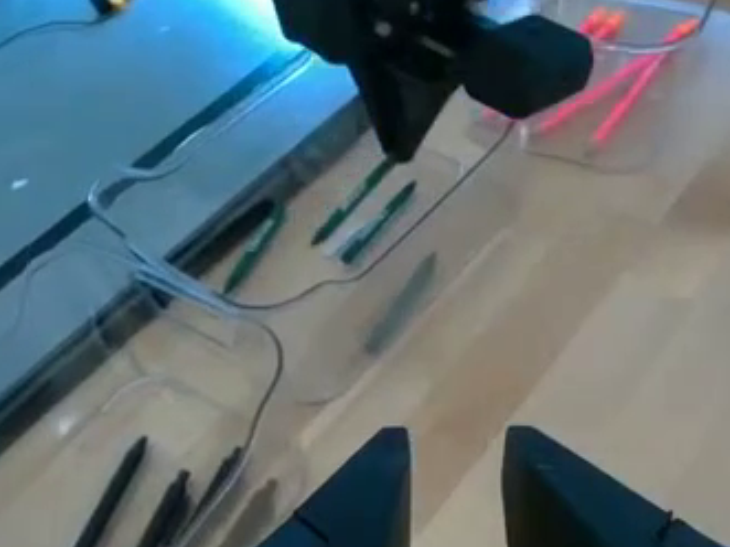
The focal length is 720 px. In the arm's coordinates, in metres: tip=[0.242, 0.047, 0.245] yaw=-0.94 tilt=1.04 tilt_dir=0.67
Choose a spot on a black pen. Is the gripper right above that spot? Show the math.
Black pen: pixel (129, 466)
Going straight down, the gripper lands: below the image
Offset right in the image ≈ -0.181 m
Offset up in the image ≈ 0.157 m
Image right, in the arm's axes = (cos(yaw), sin(yaw)) = (cos(-0.94), sin(-0.94)) = (0.590, -0.808)
Image up, in the arm's axes = (-sin(yaw), cos(yaw)) = (0.808, 0.590)
Move = offset right · image right + offset up · image up = -0.181 · (0.590, -0.808) + 0.157 · (0.808, 0.590) = (0.020, 0.239) m
Goal = tip + move = (0.242, 0.047) + (0.020, 0.239) = (0.262, 0.286) m
Length of the move = √(0.020² + 0.239²) = 0.240 m
Lined up (within 0.02 m)? 0.240 ≥ 0.02, so no
